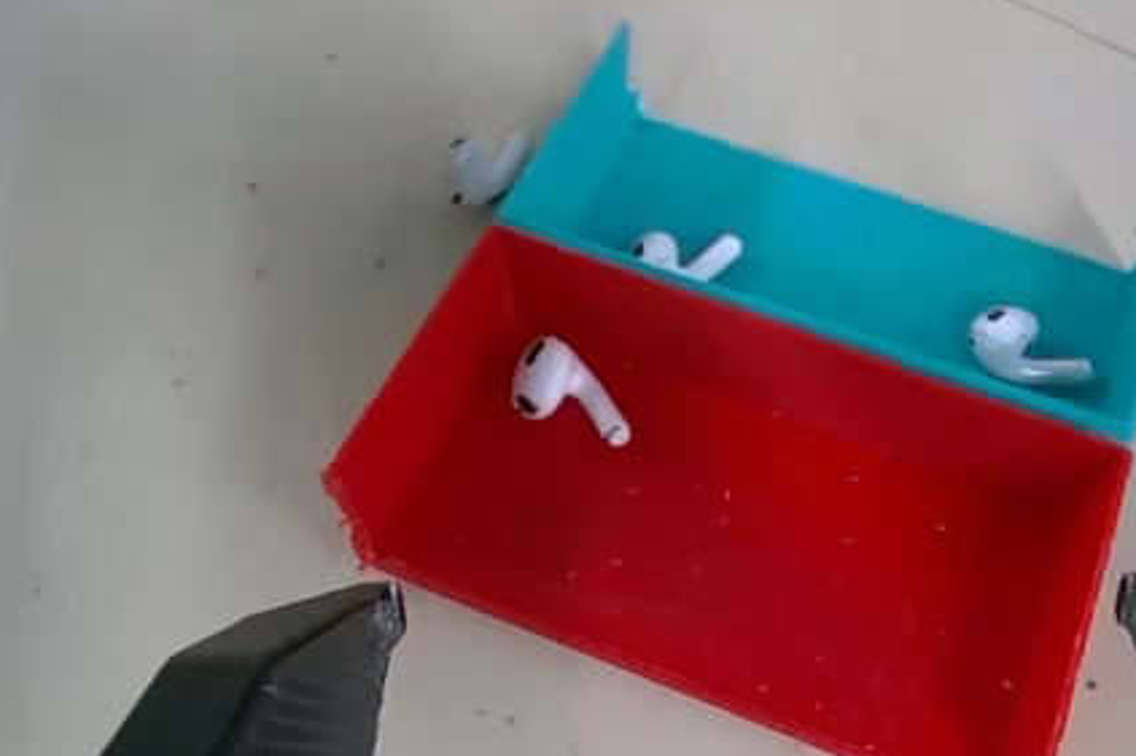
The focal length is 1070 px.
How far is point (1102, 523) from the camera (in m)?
0.231
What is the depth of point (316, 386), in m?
0.265
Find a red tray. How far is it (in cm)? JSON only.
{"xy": [757, 531], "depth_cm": 25.8}
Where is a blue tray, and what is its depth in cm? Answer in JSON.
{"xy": [878, 246], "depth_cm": 29.8}
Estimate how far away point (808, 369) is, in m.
0.250
